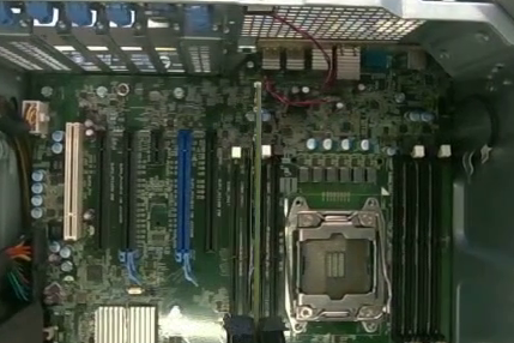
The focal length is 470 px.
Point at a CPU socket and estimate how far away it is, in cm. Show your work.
Pixel: (337, 278)
Opposite edges: (337, 211), (337, 320)
Size in pixels = 320 − 211 = 109 px
True size ≈ 8.2 cm
Depth = focal length × true size / size in pixels = 470 × 8.2 / 109 = 35.4 cm
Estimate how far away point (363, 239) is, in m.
0.36
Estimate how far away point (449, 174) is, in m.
0.36
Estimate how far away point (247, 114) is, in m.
0.36
